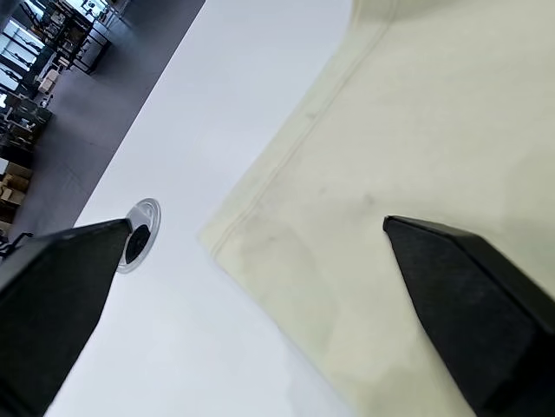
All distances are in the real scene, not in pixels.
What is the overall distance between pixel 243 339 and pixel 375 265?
0.072 m

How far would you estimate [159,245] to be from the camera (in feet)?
0.705

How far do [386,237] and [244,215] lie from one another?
0.086 m

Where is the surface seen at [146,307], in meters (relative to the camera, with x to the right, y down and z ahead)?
(-0.095, 0.064, 0.192)

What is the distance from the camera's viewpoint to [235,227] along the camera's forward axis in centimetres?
16.0

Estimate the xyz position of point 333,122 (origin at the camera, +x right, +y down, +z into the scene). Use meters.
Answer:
(0.031, -0.054, 0.145)

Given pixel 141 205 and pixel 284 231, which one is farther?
pixel 141 205

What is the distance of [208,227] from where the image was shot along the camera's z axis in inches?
7.13

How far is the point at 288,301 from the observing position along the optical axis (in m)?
0.117

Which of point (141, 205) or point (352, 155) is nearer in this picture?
point (352, 155)

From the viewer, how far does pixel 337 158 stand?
0.132 metres

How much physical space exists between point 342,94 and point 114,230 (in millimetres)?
133

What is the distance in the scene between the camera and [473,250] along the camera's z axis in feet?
0.197

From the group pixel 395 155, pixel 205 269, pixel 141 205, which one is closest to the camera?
pixel 395 155

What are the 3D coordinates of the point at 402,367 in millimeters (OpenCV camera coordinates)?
(40, 46, 83)

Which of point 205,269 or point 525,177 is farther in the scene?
point 205,269

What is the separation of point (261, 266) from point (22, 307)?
9.2 cm

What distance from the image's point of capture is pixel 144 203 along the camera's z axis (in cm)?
26.1

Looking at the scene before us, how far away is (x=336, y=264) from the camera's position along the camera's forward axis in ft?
0.357

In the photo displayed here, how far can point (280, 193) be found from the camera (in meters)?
0.147

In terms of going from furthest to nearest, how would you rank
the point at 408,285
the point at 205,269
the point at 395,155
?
1. the point at 205,269
2. the point at 395,155
3. the point at 408,285

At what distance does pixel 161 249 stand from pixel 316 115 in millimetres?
154
